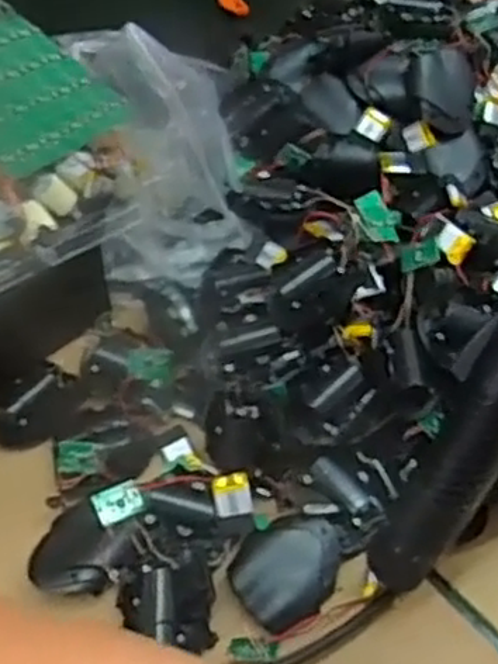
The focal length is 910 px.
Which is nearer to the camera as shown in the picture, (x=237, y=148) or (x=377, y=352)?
(x=377, y=352)

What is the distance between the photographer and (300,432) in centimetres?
54.3

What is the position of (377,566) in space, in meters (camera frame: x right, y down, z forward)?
(0.068, 0.120, 0.497)

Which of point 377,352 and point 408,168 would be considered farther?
point 408,168

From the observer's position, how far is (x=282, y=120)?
66.9 cm

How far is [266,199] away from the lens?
2.054ft

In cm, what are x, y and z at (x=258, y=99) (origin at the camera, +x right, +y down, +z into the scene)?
(0.7, -17.8, 67.8)

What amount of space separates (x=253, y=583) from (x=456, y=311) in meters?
0.188

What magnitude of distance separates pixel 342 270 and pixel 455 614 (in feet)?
0.655

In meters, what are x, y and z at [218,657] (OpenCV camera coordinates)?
(-0.015, 0.168, 0.512)

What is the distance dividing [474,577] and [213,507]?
15.8 cm

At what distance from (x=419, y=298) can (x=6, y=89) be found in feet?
0.912

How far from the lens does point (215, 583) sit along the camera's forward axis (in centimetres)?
52.8

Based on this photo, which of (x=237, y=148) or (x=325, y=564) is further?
(x=237, y=148)

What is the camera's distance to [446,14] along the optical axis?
66.4 centimetres

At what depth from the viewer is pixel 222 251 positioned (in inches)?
25.64

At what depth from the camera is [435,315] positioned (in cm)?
55.1

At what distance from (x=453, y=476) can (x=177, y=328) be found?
0.753ft

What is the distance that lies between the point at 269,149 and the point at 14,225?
0.798 ft

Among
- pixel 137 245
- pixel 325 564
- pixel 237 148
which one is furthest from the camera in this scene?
pixel 237 148

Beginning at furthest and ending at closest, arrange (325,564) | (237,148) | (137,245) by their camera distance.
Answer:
(237,148), (137,245), (325,564)

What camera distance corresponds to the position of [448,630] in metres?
0.518

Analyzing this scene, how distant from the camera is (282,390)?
1.761 ft
